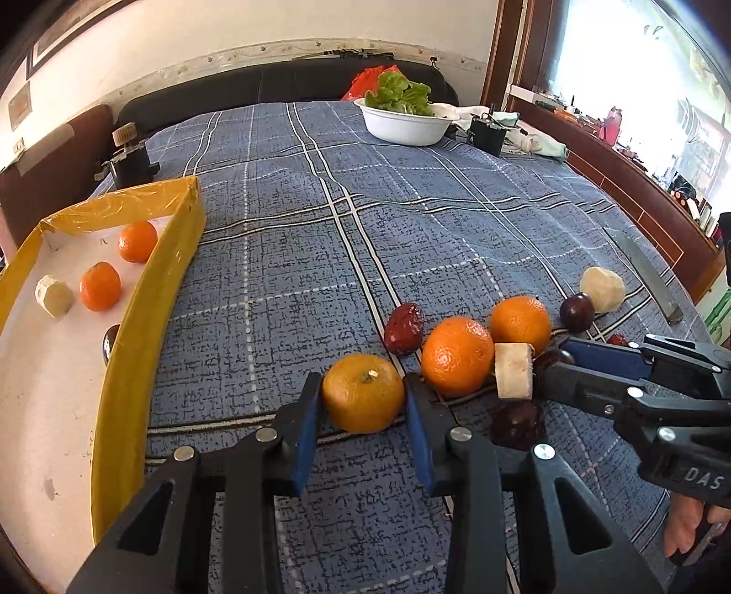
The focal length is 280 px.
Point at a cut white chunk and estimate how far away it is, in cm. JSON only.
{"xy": [514, 370], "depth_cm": 10.4}
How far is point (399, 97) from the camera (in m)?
0.303
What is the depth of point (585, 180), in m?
0.362
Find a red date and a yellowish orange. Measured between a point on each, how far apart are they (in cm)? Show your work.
Red date: at (405, 328), depth ~ 13.8 cm
Yellowish orange: at (363, 394), depth ~ 9.9 cm
Difference across the image ~ 3.0 cm
Depth difference = 13.8 - 9.9 = 3.9 cm
Total distance = sqrt(difference across the image**2 + depth difference**2) = sqrt(3.0**2 + 3.9**2) = 4.9 cm
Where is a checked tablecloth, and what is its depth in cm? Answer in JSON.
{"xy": [293, 238], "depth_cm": 19.3}
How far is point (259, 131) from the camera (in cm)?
36.0
